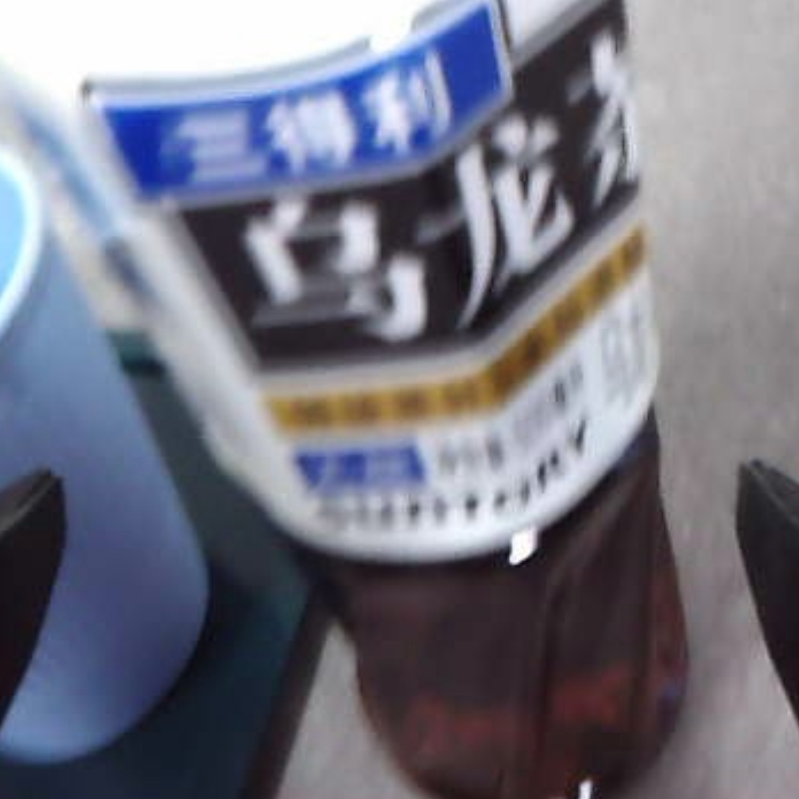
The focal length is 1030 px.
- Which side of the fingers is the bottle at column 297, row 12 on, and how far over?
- 9 millimetres to the left
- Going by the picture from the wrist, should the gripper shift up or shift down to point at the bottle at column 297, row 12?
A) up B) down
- A
